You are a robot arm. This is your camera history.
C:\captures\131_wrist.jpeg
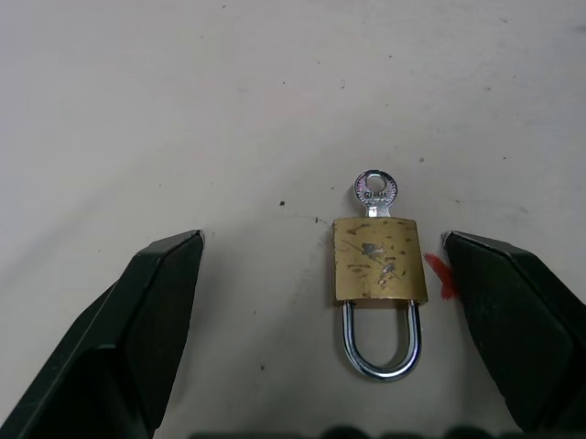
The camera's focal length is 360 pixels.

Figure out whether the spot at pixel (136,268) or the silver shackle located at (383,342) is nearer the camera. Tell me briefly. I'd say the spot at pixel (136,268).
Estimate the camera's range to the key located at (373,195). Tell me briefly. 10.3cm from the camera.
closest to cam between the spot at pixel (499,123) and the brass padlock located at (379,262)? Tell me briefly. Looks like the brass padlock located at (379,262).
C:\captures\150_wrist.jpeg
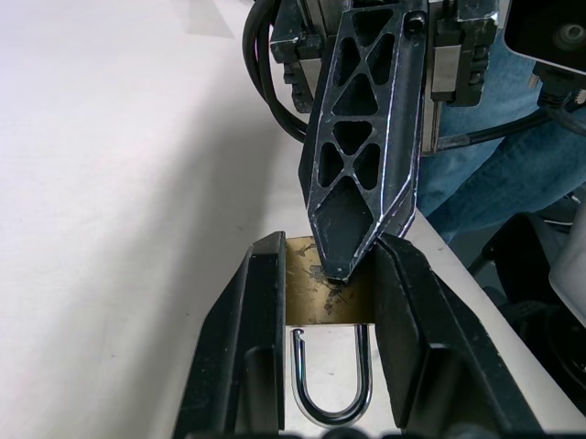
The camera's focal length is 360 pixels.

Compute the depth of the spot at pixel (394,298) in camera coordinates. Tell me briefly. 7.2cm from the camera.
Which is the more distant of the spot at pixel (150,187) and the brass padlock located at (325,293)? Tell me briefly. Looks like the spot at pixel (150,187).
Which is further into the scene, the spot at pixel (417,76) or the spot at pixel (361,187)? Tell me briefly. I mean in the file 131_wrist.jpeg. Farther: the spot at pixel (417,76)
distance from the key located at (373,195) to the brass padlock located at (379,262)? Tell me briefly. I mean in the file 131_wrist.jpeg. I'd say 2.2cm.
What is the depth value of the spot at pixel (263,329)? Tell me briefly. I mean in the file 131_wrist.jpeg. Its depth is about 9.3cm.
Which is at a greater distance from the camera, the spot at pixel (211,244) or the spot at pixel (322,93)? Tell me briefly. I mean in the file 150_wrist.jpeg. Looks like the spot at pixel (211,244).
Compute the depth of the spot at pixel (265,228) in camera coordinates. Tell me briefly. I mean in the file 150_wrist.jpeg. It's roughly 25.1cm from the lens.
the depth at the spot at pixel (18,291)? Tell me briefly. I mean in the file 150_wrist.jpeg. The depth is 18.0cm.
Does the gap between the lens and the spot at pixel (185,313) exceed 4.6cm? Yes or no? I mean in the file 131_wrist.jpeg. Yes.
